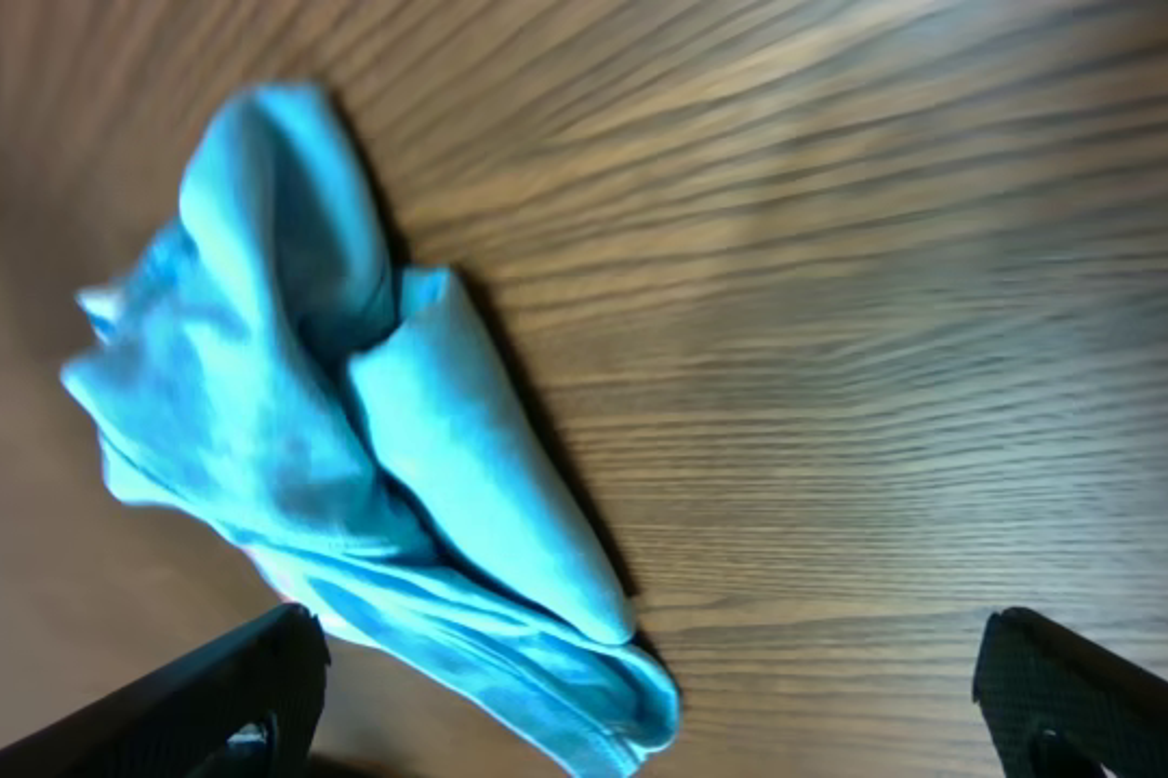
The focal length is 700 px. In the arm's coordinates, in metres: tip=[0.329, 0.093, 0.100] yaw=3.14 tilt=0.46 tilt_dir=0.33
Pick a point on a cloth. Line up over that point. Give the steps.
Cloth: at (290, 381)
Spot straight below the gripper: (837, 313)
Error right in the image ≈ -0.144 m
Error up in the image ≈ -0.029 m
Image right, in the arm's axes = (cos(yaw), sin(yaw)) = (cos(3.14), sin(3.14)) = (-1.000, 0.002)
Image up, in the arm's axes = (-sin(yaw), cos(yaw)) = (-0.002, -1.000)
Move = error right * image right + error up * image up = -0.144 * (-1.000, 0.002) + (-0.029) * (-0.002, -1.000) = (0.144, 0.029) m
Goal = tip + move = (0.329, 0.093) + (0.144, 0.029) = (0.473, 0.122) m
Length of the move = sqrt(0.144^2 + 0.029^2) = 0.147 m
Lined up before the move (within 0.02 m)? 0.147 >= 0.02, so no
